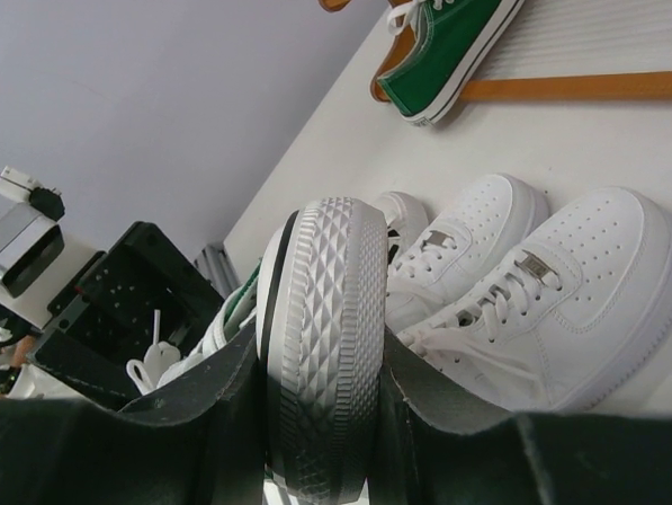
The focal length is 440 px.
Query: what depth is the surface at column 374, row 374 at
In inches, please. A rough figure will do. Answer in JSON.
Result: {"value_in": 3}
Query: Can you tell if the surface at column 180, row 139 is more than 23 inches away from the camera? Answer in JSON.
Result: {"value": true}
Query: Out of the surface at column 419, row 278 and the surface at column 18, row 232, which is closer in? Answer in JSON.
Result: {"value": "surface at column 18, row 232"}
